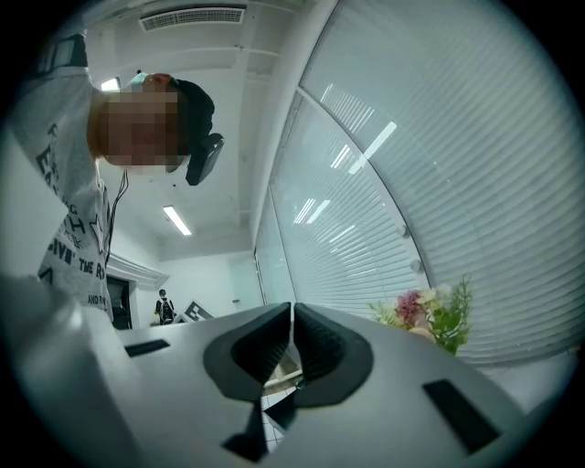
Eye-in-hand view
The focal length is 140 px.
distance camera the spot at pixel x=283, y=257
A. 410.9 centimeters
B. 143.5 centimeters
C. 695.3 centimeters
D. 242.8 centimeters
B.

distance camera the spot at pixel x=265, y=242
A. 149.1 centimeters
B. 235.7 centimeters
B.

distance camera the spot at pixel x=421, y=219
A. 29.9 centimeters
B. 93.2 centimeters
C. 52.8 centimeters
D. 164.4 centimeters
A.

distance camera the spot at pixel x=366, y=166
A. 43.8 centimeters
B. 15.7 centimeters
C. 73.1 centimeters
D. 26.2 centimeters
A.

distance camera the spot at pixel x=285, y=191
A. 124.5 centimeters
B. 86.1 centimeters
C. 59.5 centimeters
A.

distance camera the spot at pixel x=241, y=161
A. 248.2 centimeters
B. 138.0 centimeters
A.

